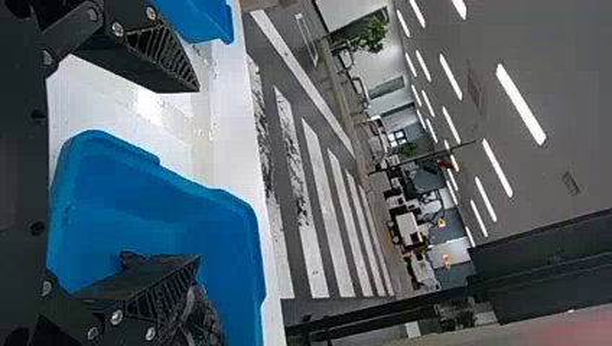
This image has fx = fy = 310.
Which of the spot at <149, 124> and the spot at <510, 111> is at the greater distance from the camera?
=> The spot at <510, 111>
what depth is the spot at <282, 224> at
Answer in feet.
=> 8.0 ft
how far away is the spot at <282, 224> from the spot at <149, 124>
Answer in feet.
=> 6.9 ft
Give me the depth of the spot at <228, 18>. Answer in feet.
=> 1.9 ft
